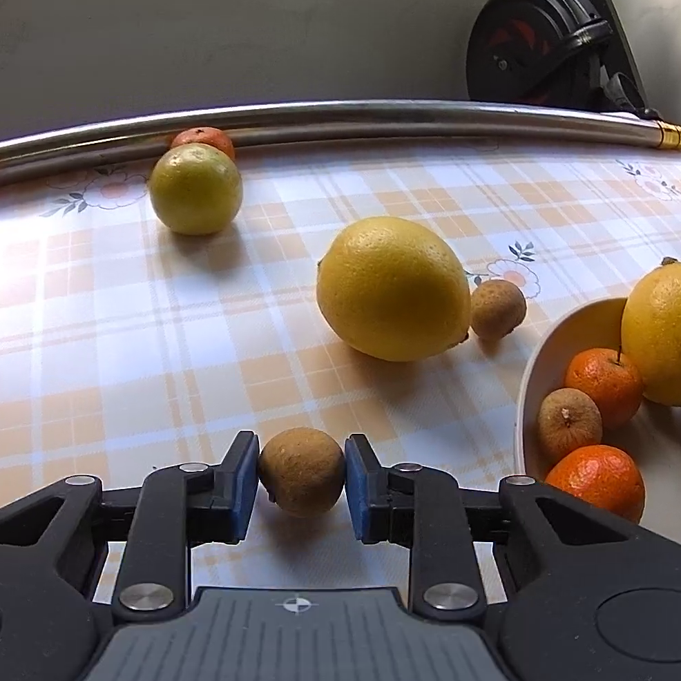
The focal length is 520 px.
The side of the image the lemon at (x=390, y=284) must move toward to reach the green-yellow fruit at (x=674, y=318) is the right.
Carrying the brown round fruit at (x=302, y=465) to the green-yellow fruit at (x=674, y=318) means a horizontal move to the right in the frame.
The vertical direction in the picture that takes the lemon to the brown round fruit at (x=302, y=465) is down.
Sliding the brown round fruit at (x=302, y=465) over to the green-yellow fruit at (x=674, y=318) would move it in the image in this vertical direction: up.
